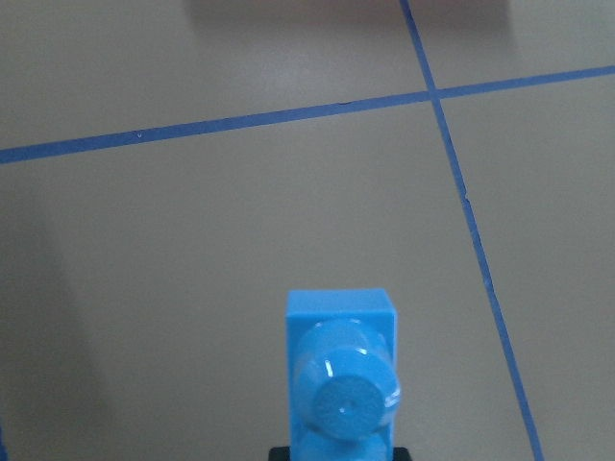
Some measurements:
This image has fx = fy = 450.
1. I need to know which of point [327, 222] and point [82, 314] is farther from the camera.
Point [327, 222].
2. Where along the depth axis is point [107, 438], counting from the camera?
~11.7 inches.
3. Give me the range from the camera to point [504, 423].
~15.7 inches.
4. What's the straight distance from point [107, 438] over to point [504, 423]?
~12.9 inches.
5. Where along the depth axis is point [448, 76], counting from the camera?
~17.3 inches.
